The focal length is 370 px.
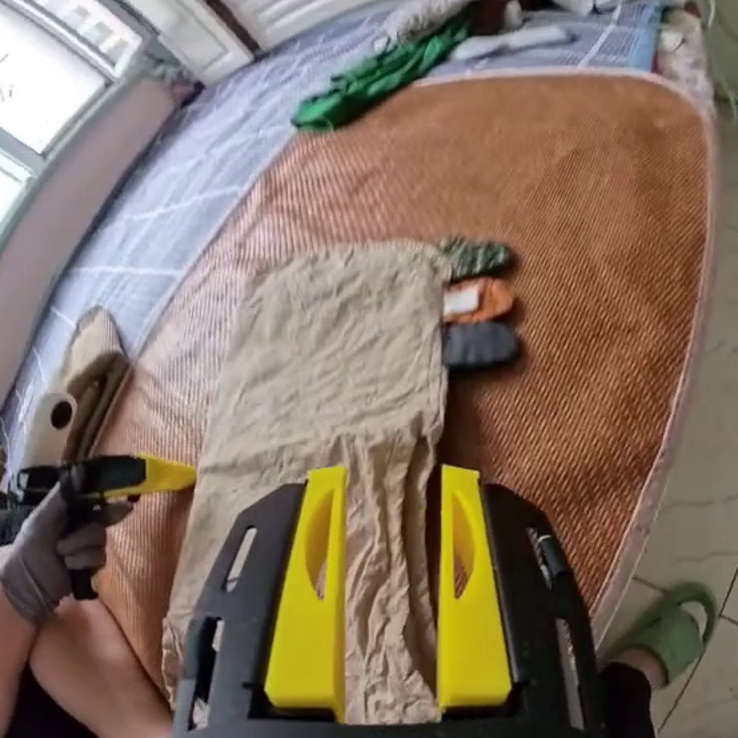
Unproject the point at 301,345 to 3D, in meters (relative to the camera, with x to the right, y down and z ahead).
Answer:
(-0.065, -0.024, 0.370)

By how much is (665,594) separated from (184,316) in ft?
3.15

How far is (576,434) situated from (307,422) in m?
0.21

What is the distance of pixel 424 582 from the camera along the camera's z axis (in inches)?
7.97

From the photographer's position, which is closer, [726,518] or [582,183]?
[582,183]

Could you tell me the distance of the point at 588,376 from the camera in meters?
0.22

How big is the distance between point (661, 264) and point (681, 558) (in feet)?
1.94

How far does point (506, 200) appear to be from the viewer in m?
0.34

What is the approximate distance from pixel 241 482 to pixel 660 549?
0.71 m

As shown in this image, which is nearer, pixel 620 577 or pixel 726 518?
pixel 620 577

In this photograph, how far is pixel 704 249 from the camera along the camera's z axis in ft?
0.74

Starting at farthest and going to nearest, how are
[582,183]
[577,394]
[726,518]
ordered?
[726,518] → [582,183] → [577,394]

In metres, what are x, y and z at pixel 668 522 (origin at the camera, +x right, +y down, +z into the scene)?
(0.562, 0.252, 0.513)

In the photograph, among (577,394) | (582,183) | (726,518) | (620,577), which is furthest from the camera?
(726,518)

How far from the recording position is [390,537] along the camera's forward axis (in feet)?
0.73

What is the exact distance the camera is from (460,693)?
45 millimetres

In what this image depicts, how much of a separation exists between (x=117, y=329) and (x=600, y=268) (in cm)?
82.8

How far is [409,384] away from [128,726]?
44.2 cm

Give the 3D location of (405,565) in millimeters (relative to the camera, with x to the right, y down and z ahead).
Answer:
(21, 121, 210)

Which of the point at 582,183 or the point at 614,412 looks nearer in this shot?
the point at 614,412

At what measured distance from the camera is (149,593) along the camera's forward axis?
0.34 metres

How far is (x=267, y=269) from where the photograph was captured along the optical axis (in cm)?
48.7

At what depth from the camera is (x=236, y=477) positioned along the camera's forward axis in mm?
326
